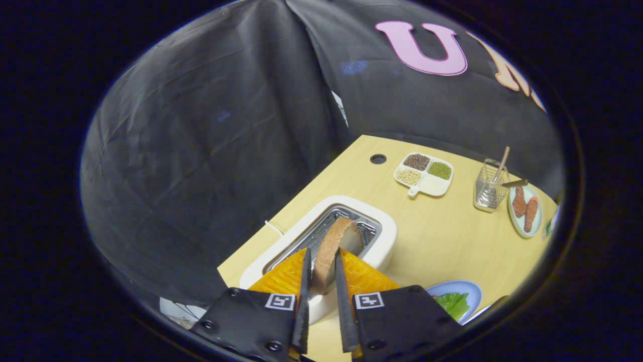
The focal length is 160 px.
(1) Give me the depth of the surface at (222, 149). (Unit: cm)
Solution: 46 cm, roughly.
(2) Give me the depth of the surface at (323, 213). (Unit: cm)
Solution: 20 cm, roughly.
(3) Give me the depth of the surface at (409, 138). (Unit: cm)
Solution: 59 cm, roughly.
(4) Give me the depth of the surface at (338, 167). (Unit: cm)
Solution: 52 cm, roughly.
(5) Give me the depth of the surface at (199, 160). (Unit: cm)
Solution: 42 cm, roughly.
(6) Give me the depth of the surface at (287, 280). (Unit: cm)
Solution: 9 cm, roughly.
